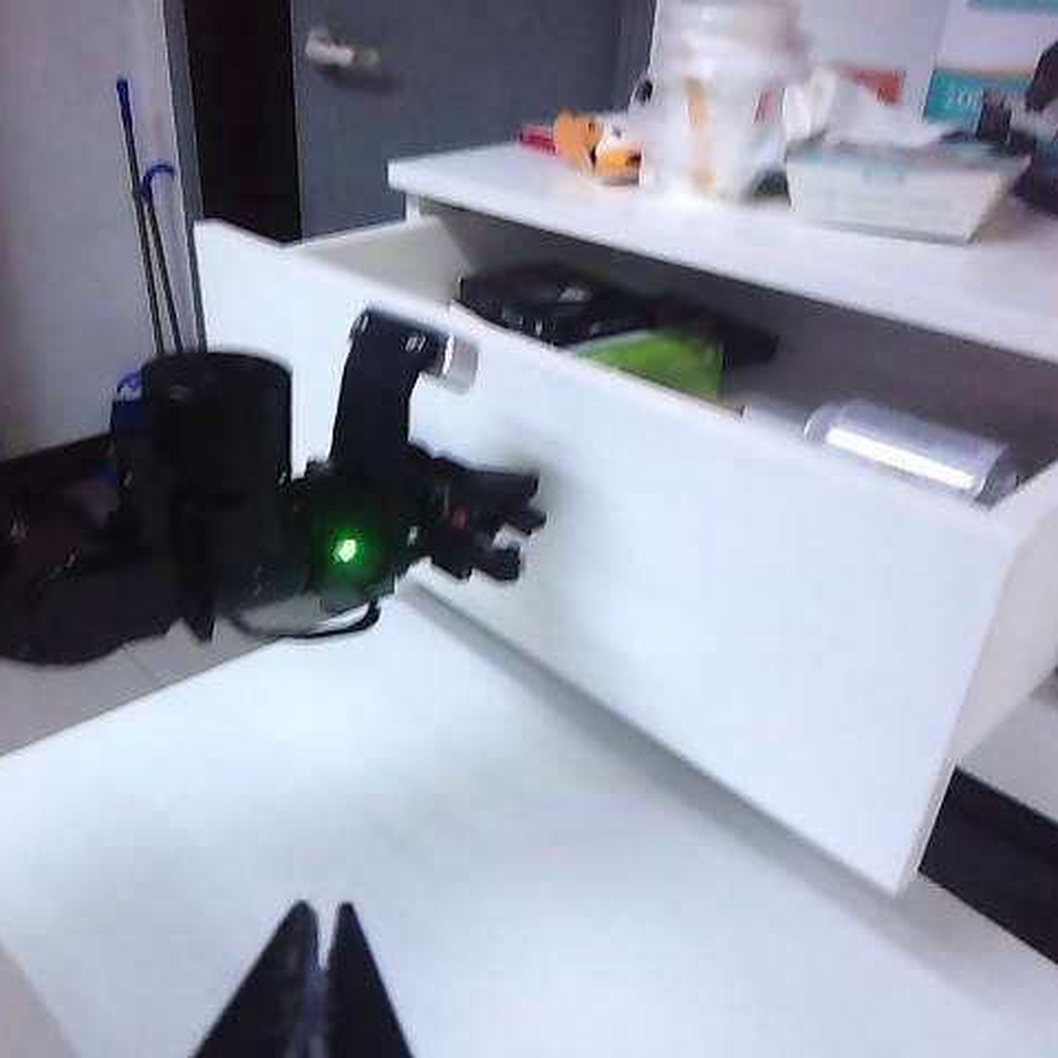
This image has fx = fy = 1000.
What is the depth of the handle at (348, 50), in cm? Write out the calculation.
Physical size: about 12.3 cm
Opposite edges: (305, 44), (377, 55)
Size in the image = sqrt((377 - 305)^2 + (55 - 44)^2) = 73 px
Distance from the camera = focal length * physical size / size in the image = 1000 * 12.3 / 73 = 168.5 cm
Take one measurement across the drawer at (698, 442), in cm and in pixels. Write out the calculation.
Physical size: about 56.4 cm
Opposite edges: (373, 230), (1050, 672)
Size in the image = sqrt((1050 - 373)^2 + (672 - 230)^2) = 809 px
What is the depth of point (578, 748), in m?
0.705
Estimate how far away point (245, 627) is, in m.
0.450
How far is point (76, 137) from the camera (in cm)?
227.9
